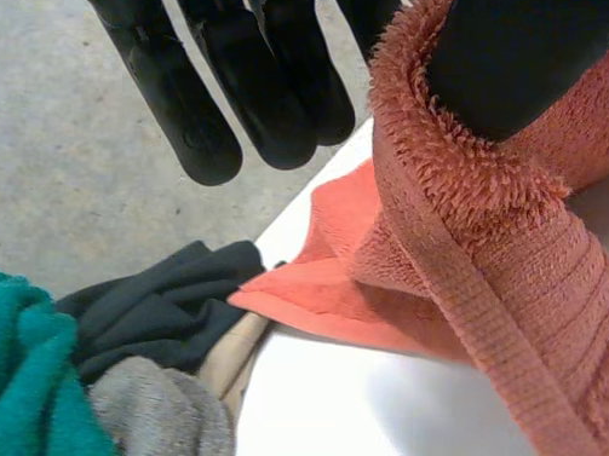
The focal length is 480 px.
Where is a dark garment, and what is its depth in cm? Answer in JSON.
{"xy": [164, 313], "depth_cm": 34.8}
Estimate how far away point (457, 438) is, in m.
0.174
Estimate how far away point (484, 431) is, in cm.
16.8
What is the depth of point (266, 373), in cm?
31.3
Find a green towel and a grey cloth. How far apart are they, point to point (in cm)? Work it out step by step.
Green towel: at (16, 398), depth ≈ 26.2 cm
Grey cloth: at (156, 410), depth ≈ 26.5 cm
Difference across the image ≈ 7.8 cm
Depth difference = 26.5 - 26.2 = 0.3 cm
Total distance = sqrt(difference across the image^2 + depth difference^2) = sqrt(7.8^2 + 0.3^2) = 7.8 cm
